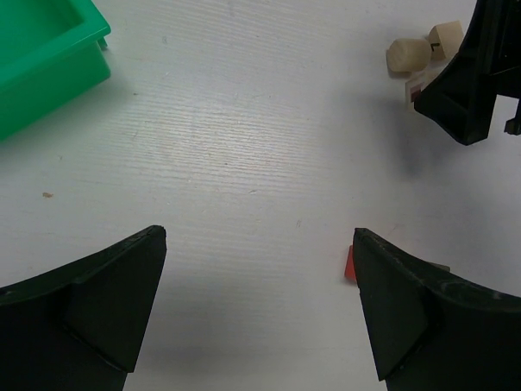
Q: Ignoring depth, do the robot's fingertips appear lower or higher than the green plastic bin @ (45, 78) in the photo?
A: Lower.
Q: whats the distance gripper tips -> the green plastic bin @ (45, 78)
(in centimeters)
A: Approximately 17.4 cm.
